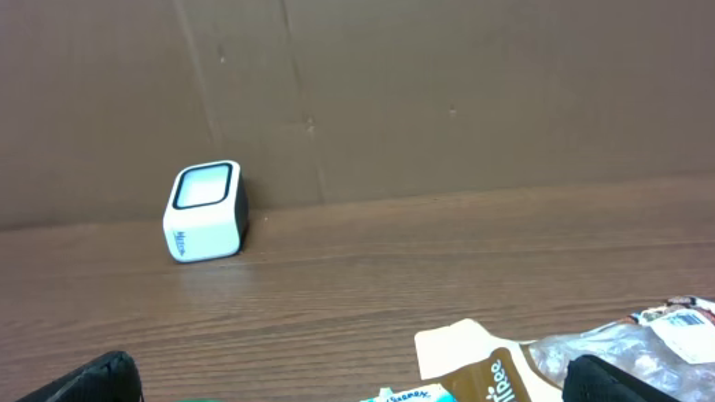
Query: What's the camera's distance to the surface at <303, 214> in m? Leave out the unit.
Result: 0.633
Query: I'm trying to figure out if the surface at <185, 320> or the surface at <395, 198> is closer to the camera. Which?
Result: surface at <185, 320>
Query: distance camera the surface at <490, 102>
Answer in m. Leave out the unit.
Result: 0.563
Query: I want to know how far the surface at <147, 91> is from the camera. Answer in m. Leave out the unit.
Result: 0.630
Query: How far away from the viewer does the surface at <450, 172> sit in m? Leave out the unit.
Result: 0.612
